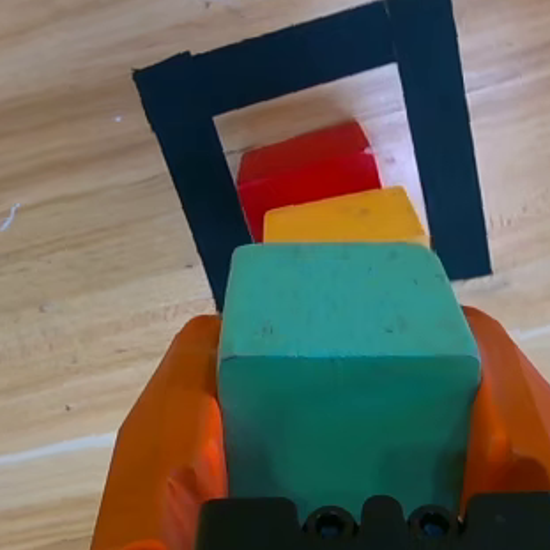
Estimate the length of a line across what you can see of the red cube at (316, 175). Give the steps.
Real span ≈ 4.0 cm
Opposite edges: (239, 200), (374, 157)
Span in pixels = √((374 - 239)² + (200 - 157)²) = 142 px
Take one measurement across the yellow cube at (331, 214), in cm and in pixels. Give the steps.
Real span ≈ 4.0 cm
Opposite edges: (266, 213), (418, 216)
Span in pixels = √((418 - 266)² + (216 - 213)²) = 152 px
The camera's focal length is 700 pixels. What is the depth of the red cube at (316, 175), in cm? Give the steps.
Depth = focal length · real span / span in pixels = 700 · 4.0 / 142 = 19.7 cm
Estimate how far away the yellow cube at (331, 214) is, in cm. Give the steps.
Depth = focal length · real span / span in pixels = 700 · 4.0 / 152 = 18.4 cm
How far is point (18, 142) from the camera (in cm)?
23.1
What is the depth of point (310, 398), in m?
0.107
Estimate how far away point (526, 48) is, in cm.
22.2
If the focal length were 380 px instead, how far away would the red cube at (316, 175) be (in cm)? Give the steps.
Depth = focal length · real span / span in pixels = 380 · 4.0 / 142 = 10.7 cm
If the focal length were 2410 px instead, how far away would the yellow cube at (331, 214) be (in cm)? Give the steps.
Depth = focal length · real span / span in pixels = 2410 · 4.0 / 152 = 63.4 cm
